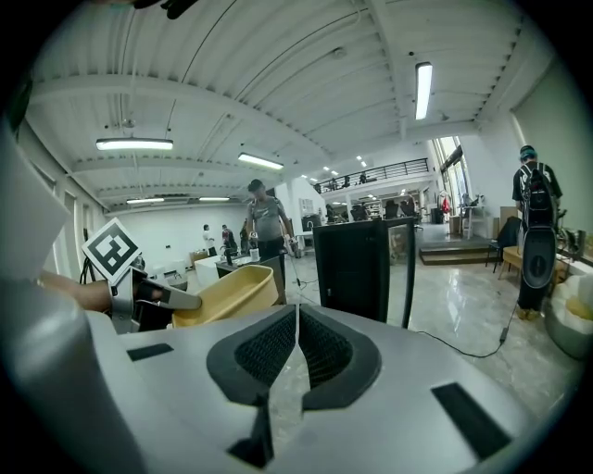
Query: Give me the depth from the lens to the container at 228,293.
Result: About 0.25 m.
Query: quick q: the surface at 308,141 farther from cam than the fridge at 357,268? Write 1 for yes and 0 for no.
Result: 1
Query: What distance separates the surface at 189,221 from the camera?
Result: About 4.50 m.
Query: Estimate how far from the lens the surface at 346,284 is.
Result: About 0.84 m.
